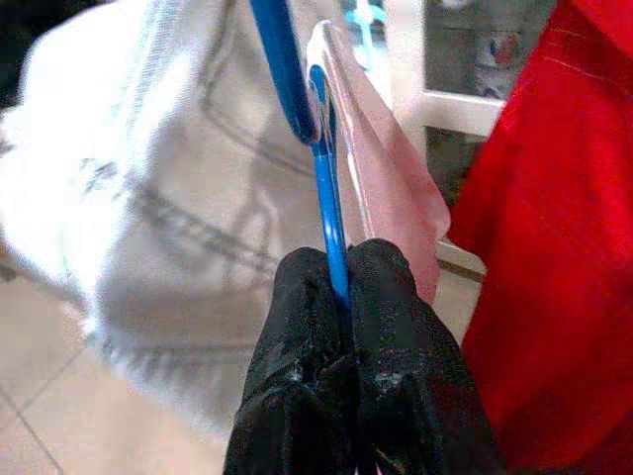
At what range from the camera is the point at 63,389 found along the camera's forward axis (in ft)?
3.178

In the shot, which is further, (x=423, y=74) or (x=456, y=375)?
(x=423, y=74)

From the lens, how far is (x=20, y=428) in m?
0.929

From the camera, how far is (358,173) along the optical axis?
0.444 ft

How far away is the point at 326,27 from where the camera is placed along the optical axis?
0.452 feet

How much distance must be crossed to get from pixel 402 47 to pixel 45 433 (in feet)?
3.586

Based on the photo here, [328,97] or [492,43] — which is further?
[492,43]

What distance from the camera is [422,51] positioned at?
0.552 metres

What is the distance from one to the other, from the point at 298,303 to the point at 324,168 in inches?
1.29

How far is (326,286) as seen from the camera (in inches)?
3.12

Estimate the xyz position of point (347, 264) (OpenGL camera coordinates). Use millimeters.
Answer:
(7, -7, -86)

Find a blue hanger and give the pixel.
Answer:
(326, 188)

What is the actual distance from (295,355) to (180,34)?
127mm

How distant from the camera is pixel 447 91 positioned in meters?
0.616

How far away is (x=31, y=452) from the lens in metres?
0.887

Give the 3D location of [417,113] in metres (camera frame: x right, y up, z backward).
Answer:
(0.161, 0.192, -0.631)

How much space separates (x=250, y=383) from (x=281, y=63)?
4.9 centimetres

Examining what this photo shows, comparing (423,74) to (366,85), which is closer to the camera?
(366,85)
